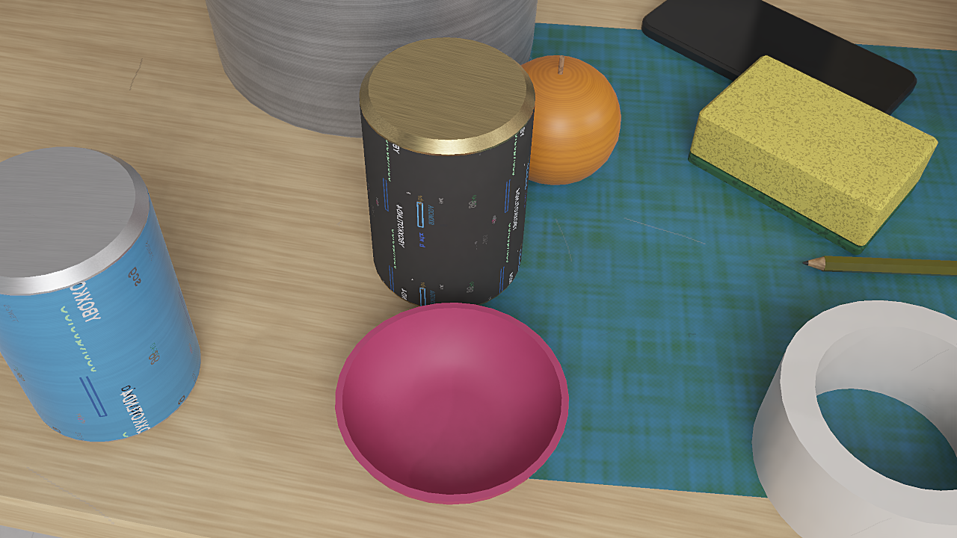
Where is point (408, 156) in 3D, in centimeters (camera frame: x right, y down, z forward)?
(-2.8, -4.5, 39.6)

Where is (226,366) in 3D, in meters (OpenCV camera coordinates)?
(-0.115, 0.045, 0.451)

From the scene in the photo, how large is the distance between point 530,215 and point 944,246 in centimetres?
21.4

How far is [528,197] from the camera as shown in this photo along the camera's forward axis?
52.4 centimetres

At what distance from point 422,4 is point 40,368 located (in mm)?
246

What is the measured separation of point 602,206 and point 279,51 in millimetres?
188

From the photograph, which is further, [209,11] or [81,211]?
[209,11]

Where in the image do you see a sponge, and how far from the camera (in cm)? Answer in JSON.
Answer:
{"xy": [810, 152], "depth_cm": 49.8}

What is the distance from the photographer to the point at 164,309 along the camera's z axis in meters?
0.394

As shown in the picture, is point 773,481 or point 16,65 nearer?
point 773,481

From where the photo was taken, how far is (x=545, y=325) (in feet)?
1.542

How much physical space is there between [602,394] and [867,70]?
0.285 m

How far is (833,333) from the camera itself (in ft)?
1.348

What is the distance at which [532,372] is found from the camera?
1.417ft

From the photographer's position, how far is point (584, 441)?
1.410ft

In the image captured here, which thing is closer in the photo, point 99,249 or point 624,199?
point 99,249

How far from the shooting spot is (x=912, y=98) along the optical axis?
22.99 inches

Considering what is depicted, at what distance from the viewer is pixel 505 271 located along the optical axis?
0.467 m
